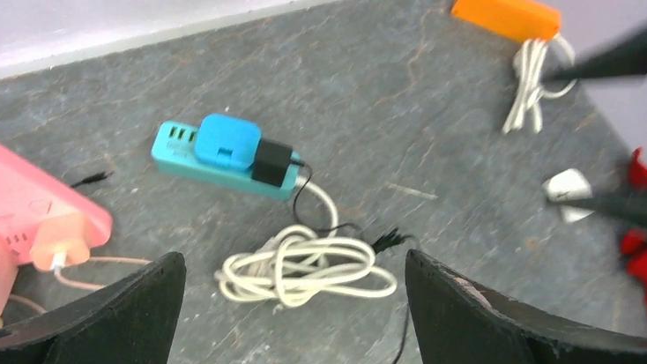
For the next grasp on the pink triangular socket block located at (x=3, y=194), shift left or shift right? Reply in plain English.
Left for the pink triangular socket block located at (x=3, y=194).
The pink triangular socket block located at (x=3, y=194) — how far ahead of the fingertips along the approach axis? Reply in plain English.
13.6 centimeters along the approach axis.
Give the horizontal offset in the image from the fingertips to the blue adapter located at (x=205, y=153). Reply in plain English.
Something like 9.3 centimeters to the left.
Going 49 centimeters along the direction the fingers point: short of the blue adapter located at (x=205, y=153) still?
No
